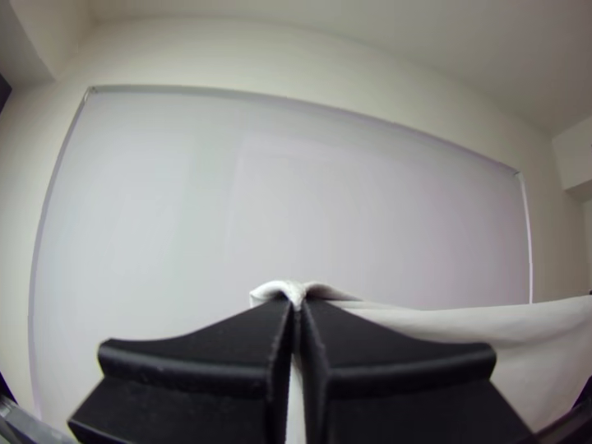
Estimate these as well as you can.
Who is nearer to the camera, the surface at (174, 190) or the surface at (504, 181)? The surface at (174, 190), it seems.
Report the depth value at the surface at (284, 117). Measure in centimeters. That's 76 cm.
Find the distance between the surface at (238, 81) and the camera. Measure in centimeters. It's 77 cm away.
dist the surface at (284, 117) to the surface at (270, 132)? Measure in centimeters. Just about 7 cm.
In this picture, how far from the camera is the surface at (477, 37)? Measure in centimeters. It's roughly 72 cm from the lens.
